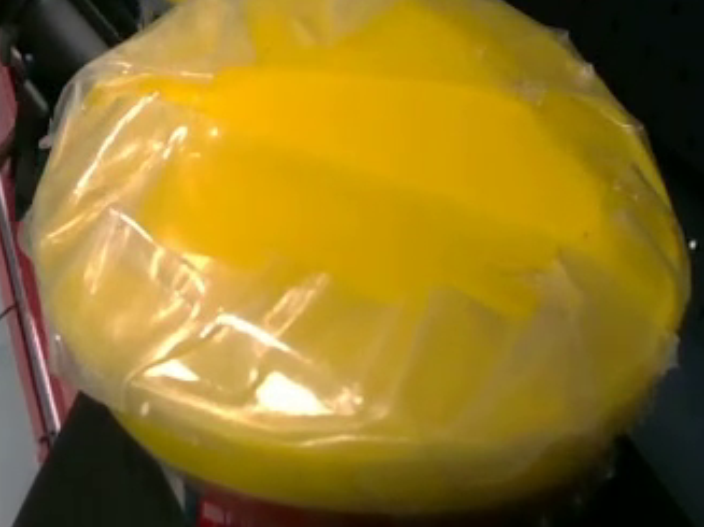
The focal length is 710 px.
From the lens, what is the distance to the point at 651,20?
14.78 inches

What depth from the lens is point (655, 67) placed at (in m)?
0.380

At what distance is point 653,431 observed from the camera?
345mm

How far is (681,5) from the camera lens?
1.181ft

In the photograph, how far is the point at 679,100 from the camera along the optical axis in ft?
1.226

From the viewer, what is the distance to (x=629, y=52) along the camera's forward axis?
1.280 feet

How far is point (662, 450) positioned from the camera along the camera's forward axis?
33.7 centimetres

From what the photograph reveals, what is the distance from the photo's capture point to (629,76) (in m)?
0.393

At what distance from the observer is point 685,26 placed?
0.361 m
